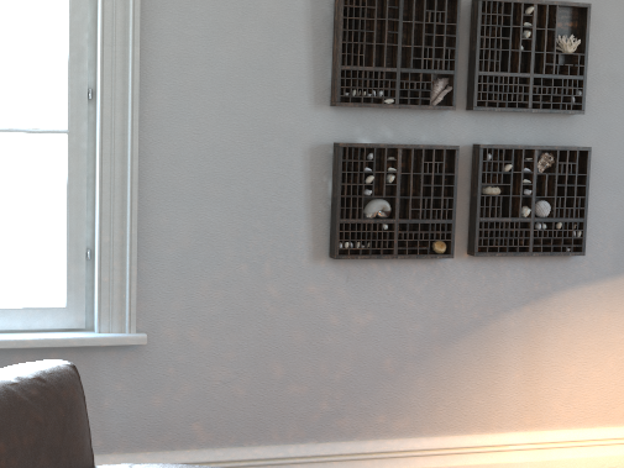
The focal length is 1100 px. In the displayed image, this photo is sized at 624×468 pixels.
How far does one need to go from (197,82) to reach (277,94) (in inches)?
11.6

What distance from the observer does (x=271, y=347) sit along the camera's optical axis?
3.91m

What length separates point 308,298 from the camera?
394cm

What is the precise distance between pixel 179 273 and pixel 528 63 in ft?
4.99

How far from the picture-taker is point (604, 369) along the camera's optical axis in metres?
4.38

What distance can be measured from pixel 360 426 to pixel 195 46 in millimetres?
1499

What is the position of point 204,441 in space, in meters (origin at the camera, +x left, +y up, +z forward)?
(0.38, -0.73, 3.85)

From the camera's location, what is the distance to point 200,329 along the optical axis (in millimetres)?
3818

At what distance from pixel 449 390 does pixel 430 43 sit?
1.29 meters

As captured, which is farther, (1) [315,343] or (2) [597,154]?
(2) [597,154]

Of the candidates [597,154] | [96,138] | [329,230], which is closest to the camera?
[96,138]

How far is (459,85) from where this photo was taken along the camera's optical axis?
410 centimetres

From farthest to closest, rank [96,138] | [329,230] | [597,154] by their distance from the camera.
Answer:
[597,154]
[329,230]
[96,138]

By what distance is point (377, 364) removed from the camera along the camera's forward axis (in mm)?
4051

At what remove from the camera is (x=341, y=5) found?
12.6ft

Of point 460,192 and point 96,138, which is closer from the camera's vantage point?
point 96,138

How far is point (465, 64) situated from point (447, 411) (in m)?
1.30

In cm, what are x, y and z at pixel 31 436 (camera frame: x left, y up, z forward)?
(72, -52, 276)

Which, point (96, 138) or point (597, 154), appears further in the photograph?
point (597, 154)

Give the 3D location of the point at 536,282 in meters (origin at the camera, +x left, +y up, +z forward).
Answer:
(-0.85, -0.18, 4.26)

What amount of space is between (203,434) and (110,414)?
0.34 metres

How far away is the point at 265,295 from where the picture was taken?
389 centimetres

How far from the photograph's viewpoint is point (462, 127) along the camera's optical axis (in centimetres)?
411
